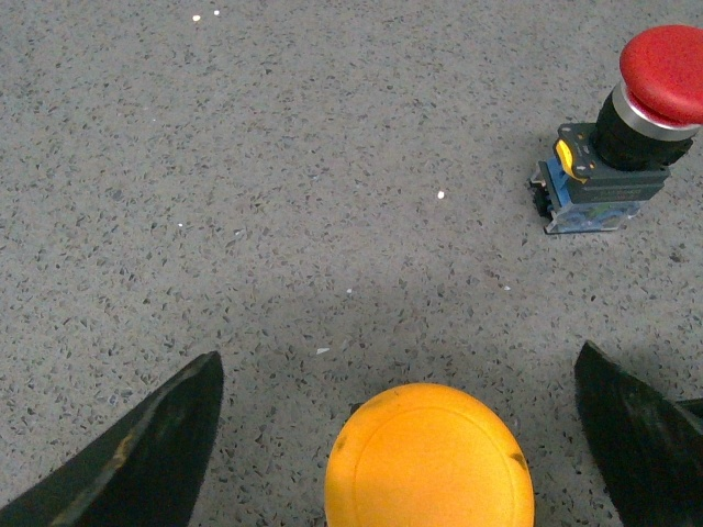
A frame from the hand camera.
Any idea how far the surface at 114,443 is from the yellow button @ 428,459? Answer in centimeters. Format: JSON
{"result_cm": 5.3}

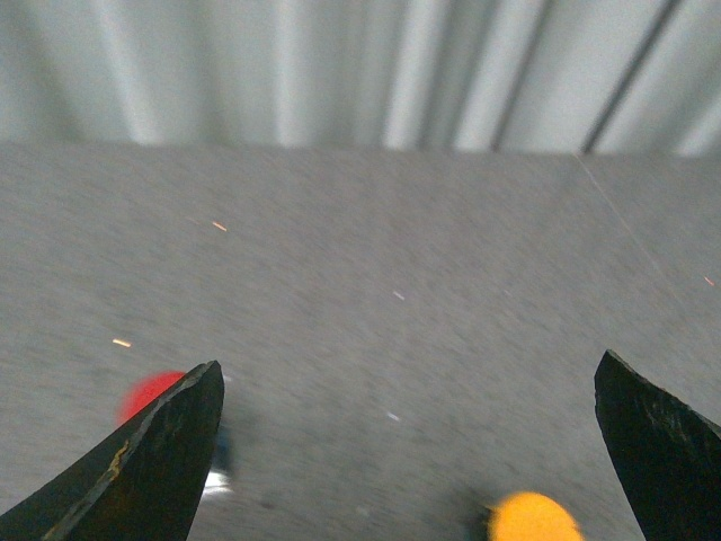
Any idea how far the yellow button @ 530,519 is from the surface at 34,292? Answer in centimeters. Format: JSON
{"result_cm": 34.5}

